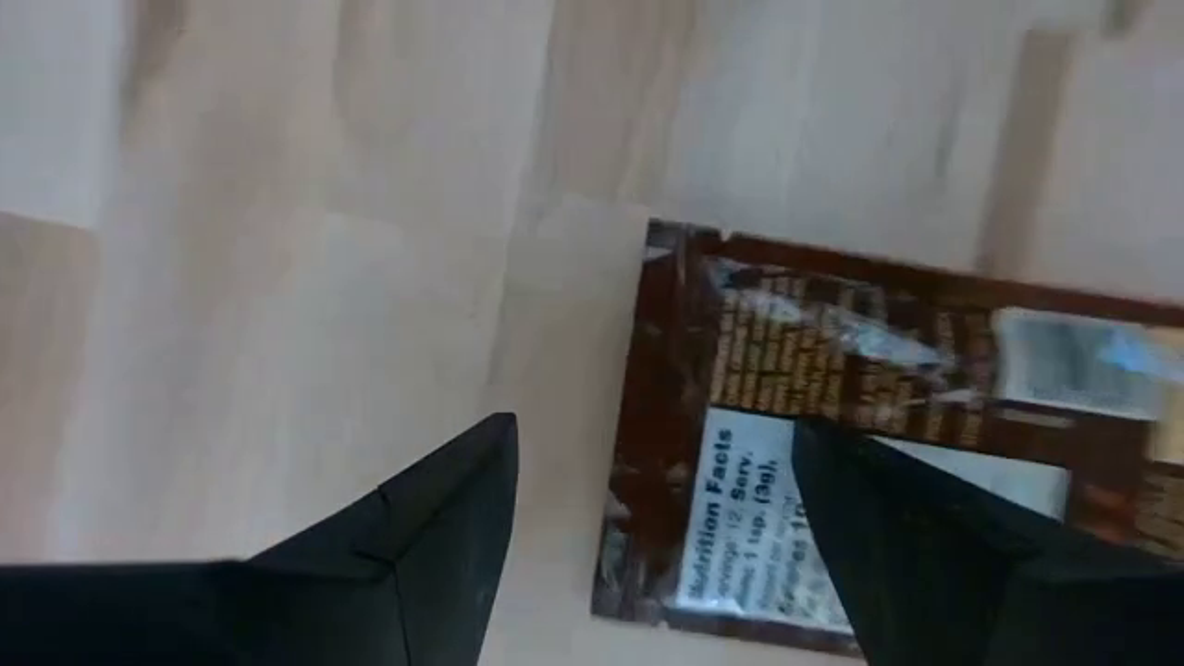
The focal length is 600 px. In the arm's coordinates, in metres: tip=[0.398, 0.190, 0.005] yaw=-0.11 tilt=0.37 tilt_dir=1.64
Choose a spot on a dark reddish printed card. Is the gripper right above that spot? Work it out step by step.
Dark reddish printed card: pixel (972, 367)
Where the gripper would land: (659, 430)
Offset right in the picture ≈ 0.056 m
Offset up in the picture ≈ 0.013 m
Picture right, in the arm's axes = (cos(yaw), sin(yaw)) = (cos(-0.11), sin(-0.11)) = (0.994, -0.110)
Picture up, in the arm's axes = (-sin(yaw), cos(yaw)) = (0.110, 0.994)
Move = offset right * picture right + offset up * picture up = 0.056 * (0.994, -0.110) + 0.013 * (0.110, 0.994) = (0.057, 0.007) m
Target = tip + move = (0.398, 0.190) + (0.057, 0.007) = (0.455, 0.197) m
Length of the move = sqrt(0.057^2 + 0.007^2) = 0.057 m
Lined up (within 0.02 m)? 0.057 >= 0.02, so no
